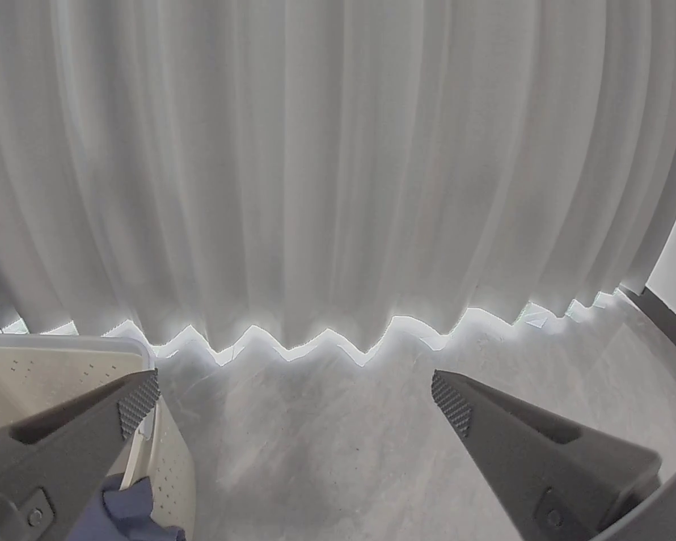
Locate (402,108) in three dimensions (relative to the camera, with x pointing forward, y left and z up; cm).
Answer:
(46.0, -11.9, 27.0)

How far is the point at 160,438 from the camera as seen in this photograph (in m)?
0.294

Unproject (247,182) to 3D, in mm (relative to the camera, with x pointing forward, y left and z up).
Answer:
(556, 179, 175)

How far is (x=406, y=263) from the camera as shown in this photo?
70.5 cm

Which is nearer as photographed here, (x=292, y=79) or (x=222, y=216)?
(x=292, y=79)

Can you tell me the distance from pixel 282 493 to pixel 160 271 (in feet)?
1.797

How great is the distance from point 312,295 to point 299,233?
177mm

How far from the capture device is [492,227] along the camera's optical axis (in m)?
0.646

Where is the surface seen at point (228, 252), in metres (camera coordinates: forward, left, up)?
(0.604, 0.232, 0.035)

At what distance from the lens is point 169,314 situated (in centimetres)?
70.6

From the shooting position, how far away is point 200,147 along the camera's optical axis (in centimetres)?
44.6

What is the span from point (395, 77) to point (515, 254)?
0.580 meters

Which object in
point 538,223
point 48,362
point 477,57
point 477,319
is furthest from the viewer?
point 477,319

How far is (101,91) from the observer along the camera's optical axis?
35.0cm

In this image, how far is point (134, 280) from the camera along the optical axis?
0.577m

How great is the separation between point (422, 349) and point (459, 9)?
32.50 inches

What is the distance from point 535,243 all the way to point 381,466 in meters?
0.653

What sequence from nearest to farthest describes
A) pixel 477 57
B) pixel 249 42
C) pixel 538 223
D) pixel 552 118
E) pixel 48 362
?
pixel 48 362 < pixel 249 42 < pixel 477 57 < pixel 552 118 < pixel 538 223

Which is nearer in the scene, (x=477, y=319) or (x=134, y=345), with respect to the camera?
(x=134, y=345)

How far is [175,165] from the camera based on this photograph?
43.4cm

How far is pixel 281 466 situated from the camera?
554 mm

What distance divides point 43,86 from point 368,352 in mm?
1003

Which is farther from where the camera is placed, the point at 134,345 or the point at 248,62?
the point at 248,62
